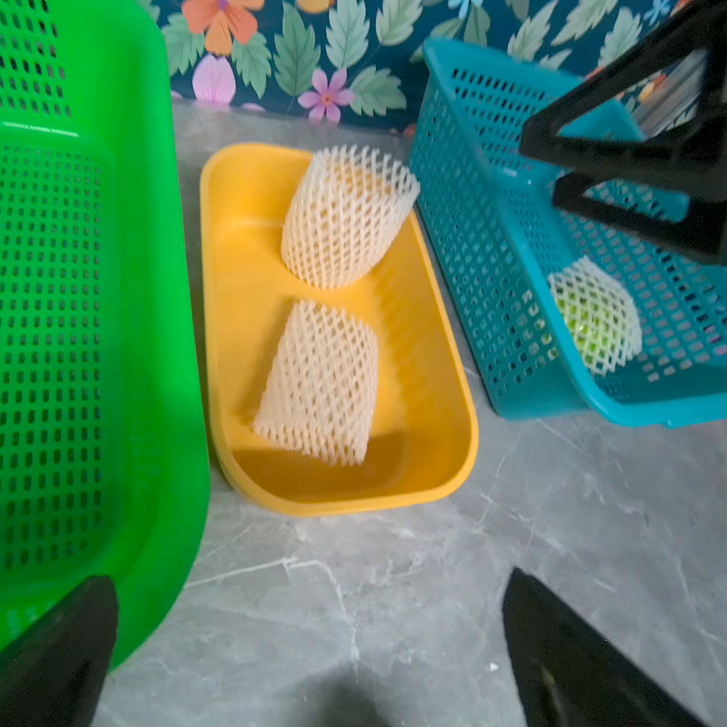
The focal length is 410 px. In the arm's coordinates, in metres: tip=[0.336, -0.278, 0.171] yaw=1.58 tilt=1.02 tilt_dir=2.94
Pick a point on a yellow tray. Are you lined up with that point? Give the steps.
Yellow tray: pixel (441, 486)
Spot straight below the gripper: (226, 606)
Error right in the picture ≈ 0.102 m
Error up in the picture ≈ 0.053 m
Picture right, in the arm's axes = (cos(yaw), sin(yaw)) = (cos(1.58), sin(1.58)) = (-0.009, 1.000)
Picture up, in the arm's axes = (-sin(yaw), cos(yaw)) = (-1.000, -0.009)
Move = error right · picture right + error up · picture up = 0.102 · (-0.009, 1.000) + 0.053 · (-1.000, -0.009) = (-0.054, 0.102) m
Target = tip + move = (0.336, -0.278) + (-0.054, 0.102) = (0.282, -0.176) m
Length of the move = √((-0.054)² + 0.102²) = 0.115 m
Lined up (within 0.02 m)? 0.115 ≥ 0.02, so no
